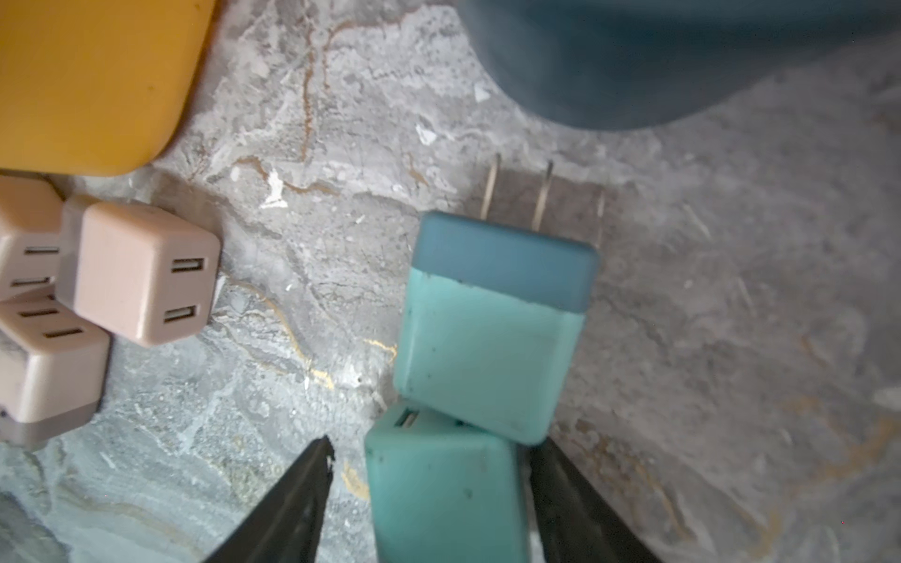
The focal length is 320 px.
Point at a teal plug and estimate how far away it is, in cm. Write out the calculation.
Position in the image: (499, 286)
Edge pixels: (410, 271), (584, 317)
Apparent span = √((584 − 410)² + (317 − 271)²) = 180 px
Physical span ≈ 4.1 cm
Depth = focal length × physical span / apparent span = 320 × 4.1 / 180 = 7.3 cm
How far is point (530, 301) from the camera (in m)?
0.07
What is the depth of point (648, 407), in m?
0.09
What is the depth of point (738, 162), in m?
0.08
